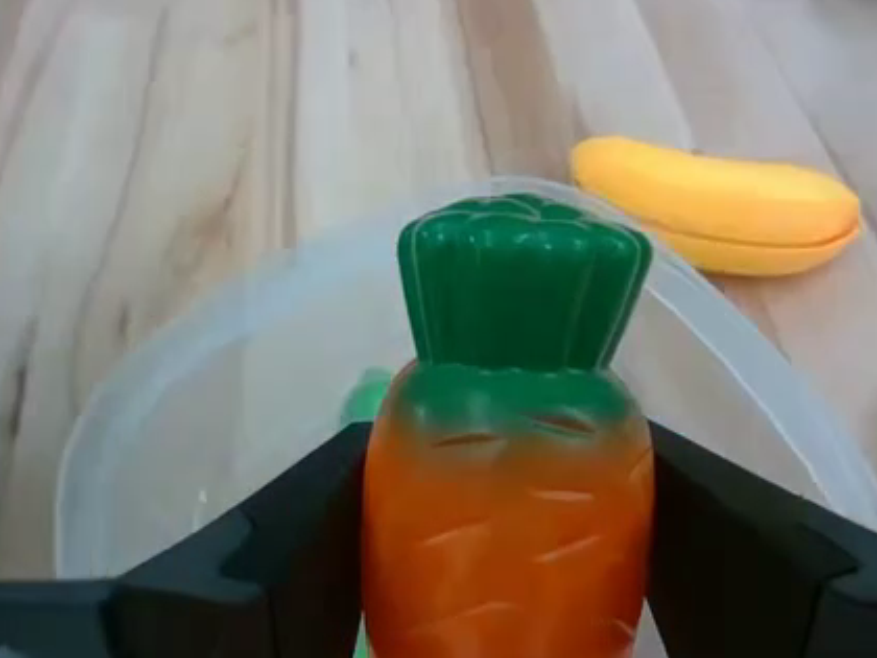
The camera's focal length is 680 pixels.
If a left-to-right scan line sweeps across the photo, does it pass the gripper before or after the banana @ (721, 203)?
Before

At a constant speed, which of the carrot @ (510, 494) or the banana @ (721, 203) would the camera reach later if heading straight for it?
The banana

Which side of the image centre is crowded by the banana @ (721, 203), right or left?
Right

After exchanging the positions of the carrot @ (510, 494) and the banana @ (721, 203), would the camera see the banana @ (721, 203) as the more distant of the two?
No

